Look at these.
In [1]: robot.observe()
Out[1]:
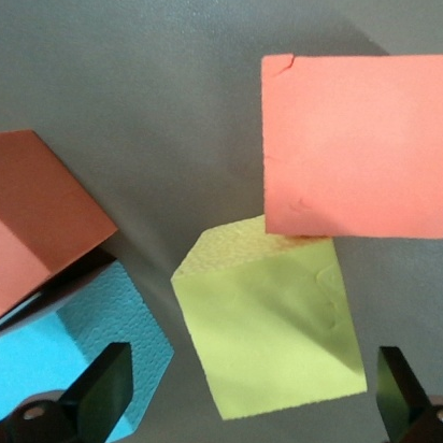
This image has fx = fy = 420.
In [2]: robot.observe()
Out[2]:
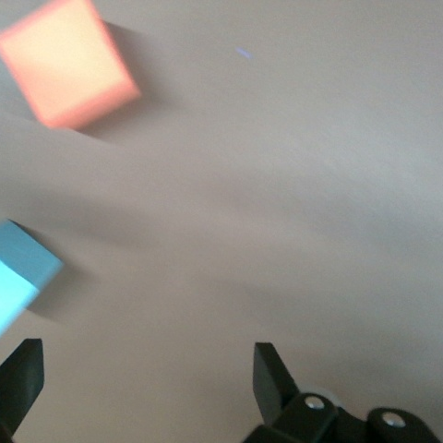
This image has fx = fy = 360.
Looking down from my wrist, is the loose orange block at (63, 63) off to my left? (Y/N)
Y.
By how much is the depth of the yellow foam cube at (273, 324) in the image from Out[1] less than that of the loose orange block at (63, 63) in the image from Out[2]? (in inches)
2.7 inches.
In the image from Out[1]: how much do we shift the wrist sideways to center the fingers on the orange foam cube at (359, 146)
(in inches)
Right by 1.4 inches.
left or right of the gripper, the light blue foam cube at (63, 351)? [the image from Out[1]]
Left.
